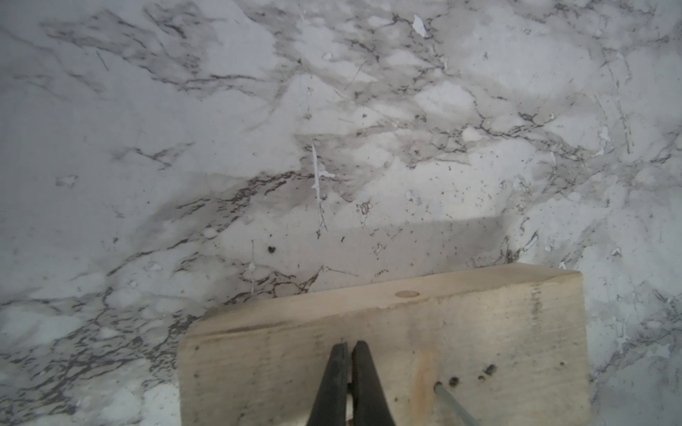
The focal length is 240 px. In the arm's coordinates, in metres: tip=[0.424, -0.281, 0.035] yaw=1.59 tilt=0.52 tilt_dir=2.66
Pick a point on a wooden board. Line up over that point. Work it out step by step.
Wooden board: at (503, 315)
Where the gripper would land: (331, 323)
Gap right in the picture ~ 0.066 m
Gap up in the picture ~ 0.011 m
Picture right, in the arm's axes = (cos(yaw), sin(yaw)) = (cos(1.59), sin(1.59)) = (-0.019, 1.000)
Picture up, in the arm's axes = (-sin(yaw), cos(yaw)) = (-1.000, -0.019)
Move = gap right * picture right + gap up * picture up = 0.066 * (-0.019, 1.000) + 0.011 * (-1.000, -0.019) = (-0.012, 0.066) m
New position = tip + move = (0.424, -0.281) + (-0.012, 0.066) = (0.412, -0.215) m
Distance to move = sqrt((-0.012)**2 + 0.066**2) = 0.067 m
Already lined up (within 0.02 m)? 0.067 >= 0.02, so no
